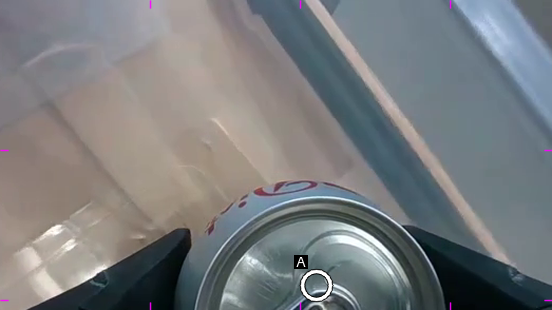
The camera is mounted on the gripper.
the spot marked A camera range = 82 millimeters
